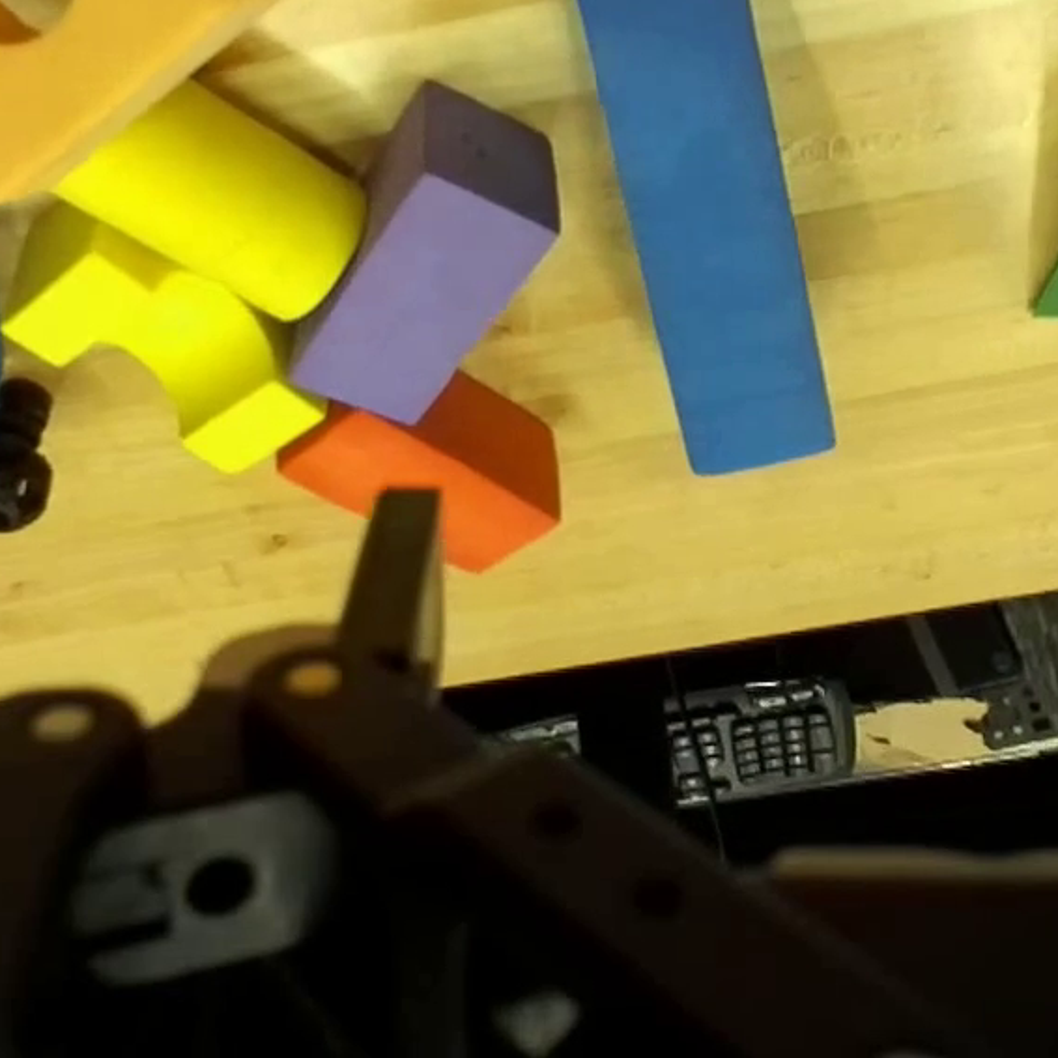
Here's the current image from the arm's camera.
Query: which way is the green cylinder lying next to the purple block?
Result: The cylinder next to the purple block is yellow, not green, and it's lying on its side.
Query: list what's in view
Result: colored toy blocks, wooden tabletop, dark gripper, keyboard, some cables
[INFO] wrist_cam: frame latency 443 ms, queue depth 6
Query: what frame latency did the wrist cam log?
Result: 443 ms
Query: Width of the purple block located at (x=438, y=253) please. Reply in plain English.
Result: The real width of the purple block located at (x=438, y=253) is roughly 0.039m.
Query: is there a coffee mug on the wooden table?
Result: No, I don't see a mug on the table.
